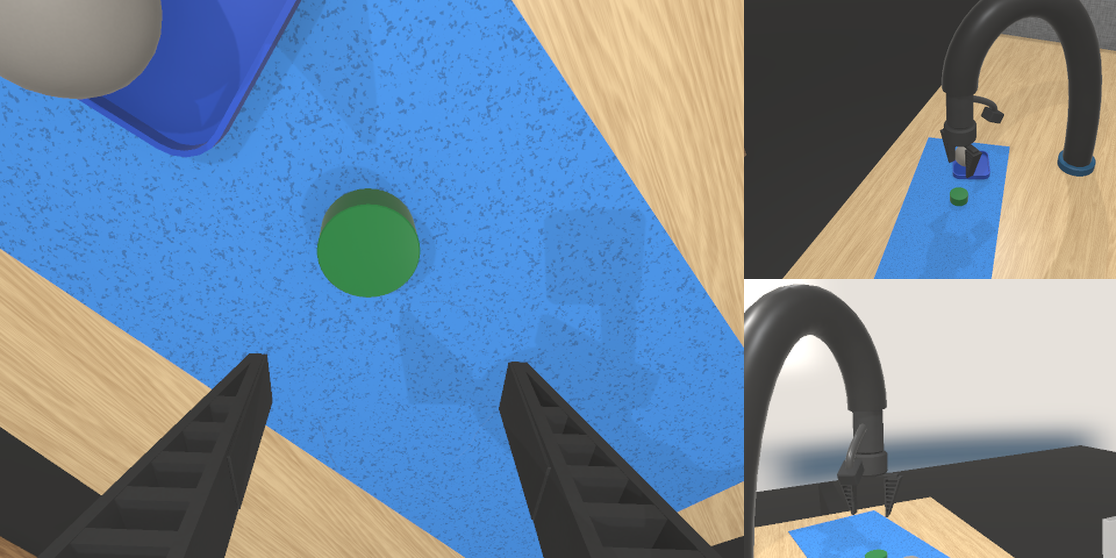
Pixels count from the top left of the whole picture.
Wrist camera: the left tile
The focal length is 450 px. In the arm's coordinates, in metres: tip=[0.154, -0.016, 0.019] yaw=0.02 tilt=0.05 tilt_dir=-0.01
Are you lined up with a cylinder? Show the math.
Cylinder: pixel (368, 244)
Where the gripper would land: (378, 253)
Gap right in the picture ≈ -0.004 m
Gap up in the picture ≈ 0.004 m
Picture right, in the arm's axes = (cos(yaw), sin(yaw)) = (cos(0.02), sin(0.02)) = (1.000, 0.020)
Picture up, in the arm's axes = (-sin(yaw), cos(yaw)) = (-0.020, 1.000)
Move = gap right × picture right + gap up × picture up = -0.004 × (1.000, 0.020) + 0.004 × (-0.020, 1.000) = (-0.004, 0.004) m
Goal = tip + move = (0.154, -0.016) + (-0.004, 0.004) = (0.150, -0.012) m
Distance to move = √((-0.004)² + 0.004²) = 0.006 m
Lined up (within 0.02 m)? 0.006 < 0.02, so yes
